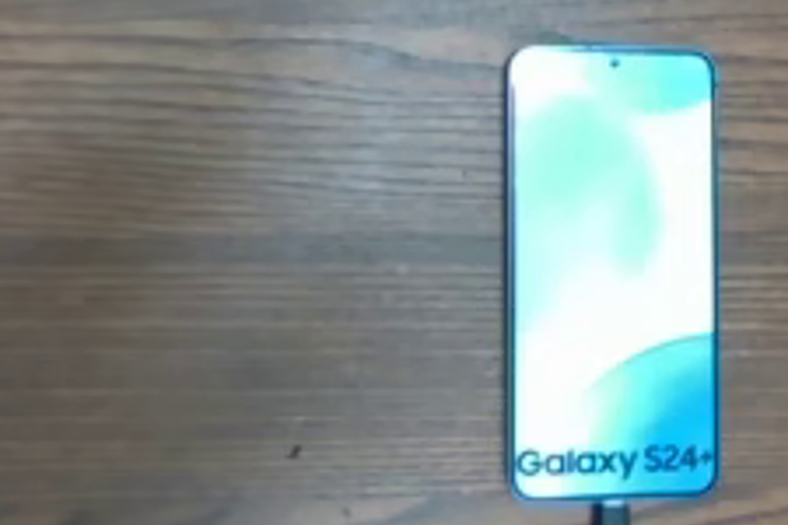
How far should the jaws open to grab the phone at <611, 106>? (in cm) approximately 7.4 cm
